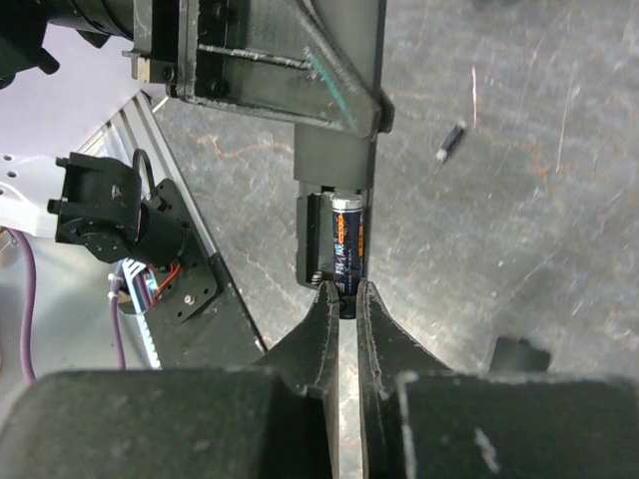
- Which of the spot at (x=21, y=279) and the dark cylindrical battery seen at (x=347, y=239) is the camera farther from?
- The spot at (x=21, y=279).
- Which of the spot at (x=417, y=295) and the spot at (x=548, y=284) is the camera farther from?
- The spot at (x=417, y=295).
- Which of the spot at (x=401, y=114) and the spot at (x=91, y=75) is the camera farther from?
- The spot at (x=91, y=75).
- Which of the spot at (x=344, y=75) and the spot at (x=176, y=223) is the camera farther from?
- The spot at (x=176, y=223).
